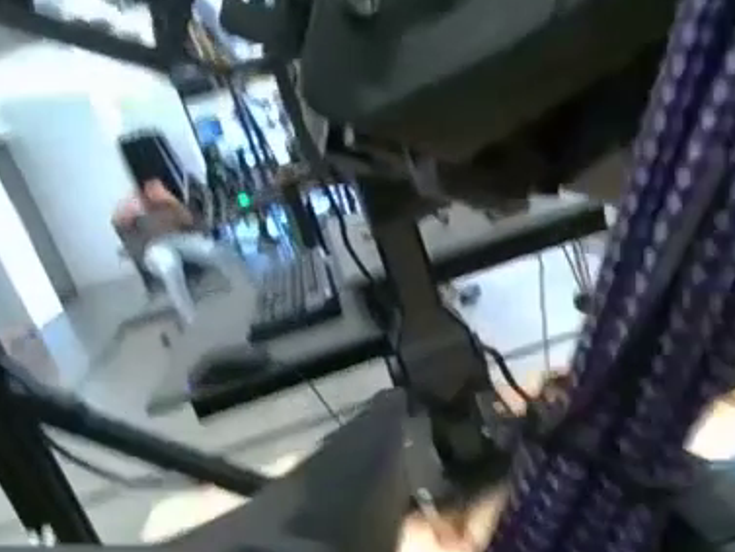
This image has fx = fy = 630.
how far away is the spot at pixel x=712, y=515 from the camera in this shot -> roughly 6.0 centimeters
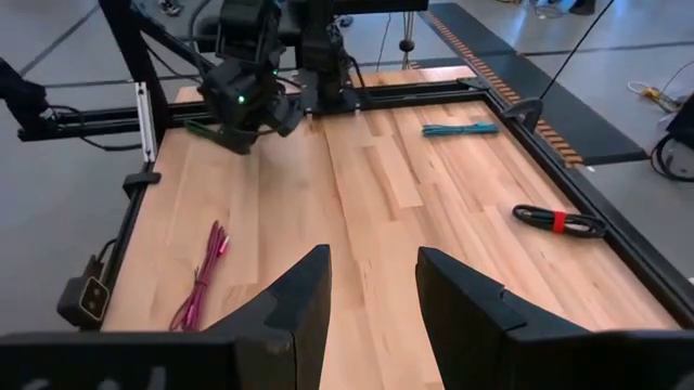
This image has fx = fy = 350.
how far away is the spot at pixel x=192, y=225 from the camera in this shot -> roughly 55.8 centimeters
